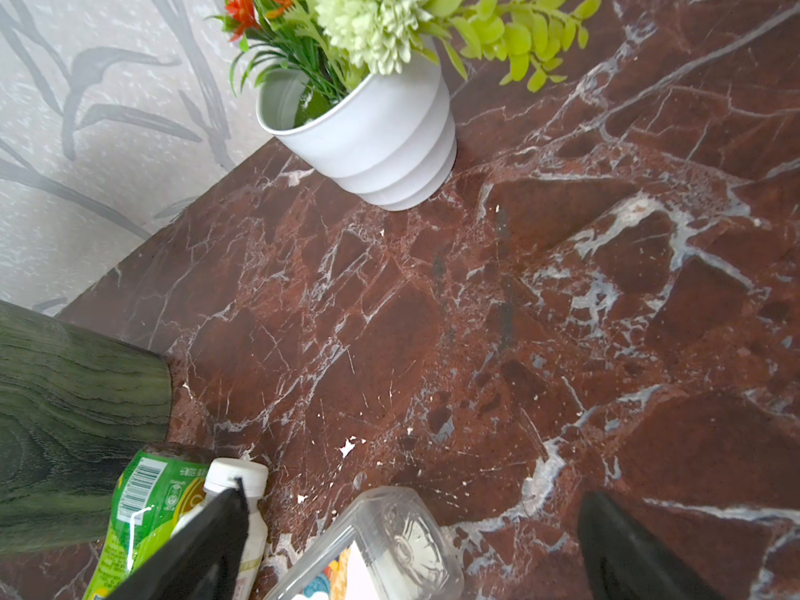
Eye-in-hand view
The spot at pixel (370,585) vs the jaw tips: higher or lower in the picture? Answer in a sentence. The spot at pixel (370,585) is lower in the picture.
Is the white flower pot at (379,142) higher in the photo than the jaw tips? Yes.
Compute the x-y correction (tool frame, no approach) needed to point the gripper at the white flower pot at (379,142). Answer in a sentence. Adjust 1.5 centimetres to the left and 6.5 centimetres up.
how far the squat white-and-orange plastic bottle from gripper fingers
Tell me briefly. My estimate: 20.8 centimetres.
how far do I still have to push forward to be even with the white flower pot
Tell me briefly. Still 19.0 centimetres.
